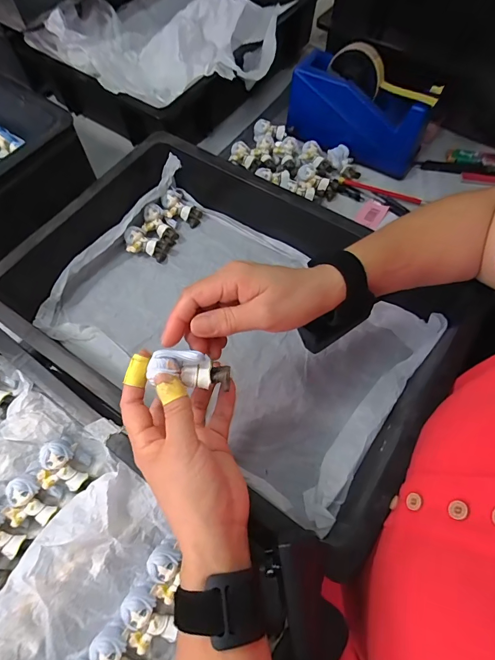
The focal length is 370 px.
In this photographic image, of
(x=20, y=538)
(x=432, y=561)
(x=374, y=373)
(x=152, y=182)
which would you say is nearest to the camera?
(x=432, y=561)

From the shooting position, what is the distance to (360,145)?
53.1 centimetres

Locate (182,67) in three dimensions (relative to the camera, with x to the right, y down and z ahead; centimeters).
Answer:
(-10.0, -39.5, 57.4)

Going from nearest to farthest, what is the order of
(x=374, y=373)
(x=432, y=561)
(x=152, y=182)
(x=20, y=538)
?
1. (x=432, y=561)
2. (x=20, y=538)
3. (x=374, y=373)
4. (x=152, y=182)

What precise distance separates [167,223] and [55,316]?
0.639ft

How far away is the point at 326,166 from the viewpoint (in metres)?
0.54

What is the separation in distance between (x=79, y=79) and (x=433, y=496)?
0.68m

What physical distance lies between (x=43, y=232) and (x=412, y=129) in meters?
0.47

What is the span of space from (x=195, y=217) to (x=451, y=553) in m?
0.47

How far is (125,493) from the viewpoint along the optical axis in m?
0.31

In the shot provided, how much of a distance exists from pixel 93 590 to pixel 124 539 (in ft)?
0.15

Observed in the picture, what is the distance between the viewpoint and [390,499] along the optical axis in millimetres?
280

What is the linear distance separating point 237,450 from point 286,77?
60.5cm

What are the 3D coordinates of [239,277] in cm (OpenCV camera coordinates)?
(-0.6, -3.8, 27.4)

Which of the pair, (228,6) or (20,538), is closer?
(20,538)

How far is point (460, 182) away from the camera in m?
0.52

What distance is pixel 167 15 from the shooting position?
685mm

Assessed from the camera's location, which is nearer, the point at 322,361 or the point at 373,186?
the point at 322,361

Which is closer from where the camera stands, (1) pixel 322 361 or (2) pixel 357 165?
(1) pixel 322 361

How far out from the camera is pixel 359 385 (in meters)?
0.41

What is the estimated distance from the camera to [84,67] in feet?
1.91

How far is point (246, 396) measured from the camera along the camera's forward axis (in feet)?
1.33

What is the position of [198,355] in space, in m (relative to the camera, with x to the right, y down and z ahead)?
(-0.037, 0.019, 0.269)
